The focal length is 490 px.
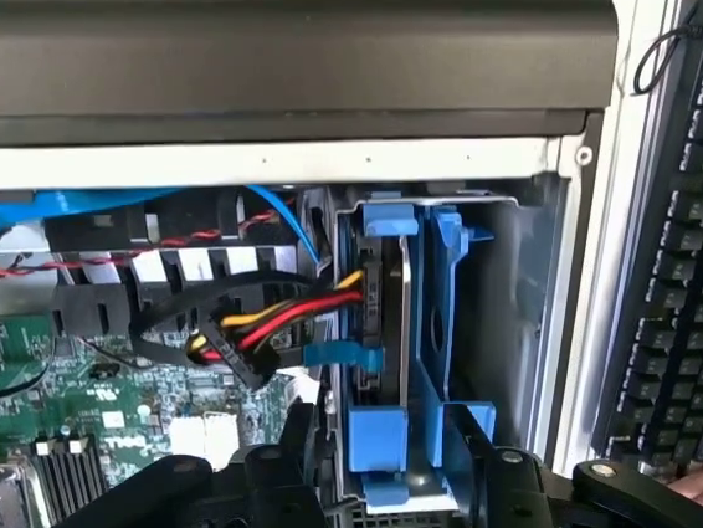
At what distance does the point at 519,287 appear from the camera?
191 millimetres

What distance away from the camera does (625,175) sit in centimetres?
32.5

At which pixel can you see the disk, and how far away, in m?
[381,349], 0.175 m

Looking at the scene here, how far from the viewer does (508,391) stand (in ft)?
0.65

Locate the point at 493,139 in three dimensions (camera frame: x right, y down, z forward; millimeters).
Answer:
(40, -35, 138)

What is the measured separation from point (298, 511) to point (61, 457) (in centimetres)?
31.7

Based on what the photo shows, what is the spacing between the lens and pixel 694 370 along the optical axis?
33.1 cm

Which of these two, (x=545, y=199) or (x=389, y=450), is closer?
(x=545, y=199)

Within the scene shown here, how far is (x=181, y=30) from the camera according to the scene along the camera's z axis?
12.4 centimetres

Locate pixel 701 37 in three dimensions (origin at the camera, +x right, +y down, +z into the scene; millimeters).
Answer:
(201, -130, 287)

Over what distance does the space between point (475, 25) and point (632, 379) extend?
0.30 metres

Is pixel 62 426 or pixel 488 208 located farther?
pixel 62 426

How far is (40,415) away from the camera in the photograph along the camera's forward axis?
12.42 inches

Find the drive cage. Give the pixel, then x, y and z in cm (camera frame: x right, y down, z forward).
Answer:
(512, 311), at (6.4, 1.9, 19.6)

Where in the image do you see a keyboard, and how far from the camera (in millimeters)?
(691, 262), 304 millimeters

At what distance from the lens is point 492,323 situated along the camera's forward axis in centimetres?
21.2

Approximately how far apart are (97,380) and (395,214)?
10.06 inches

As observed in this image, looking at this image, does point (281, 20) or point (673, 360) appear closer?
point (281, 20)

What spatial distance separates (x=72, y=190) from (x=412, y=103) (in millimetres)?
99

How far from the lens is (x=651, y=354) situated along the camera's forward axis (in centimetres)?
32.5
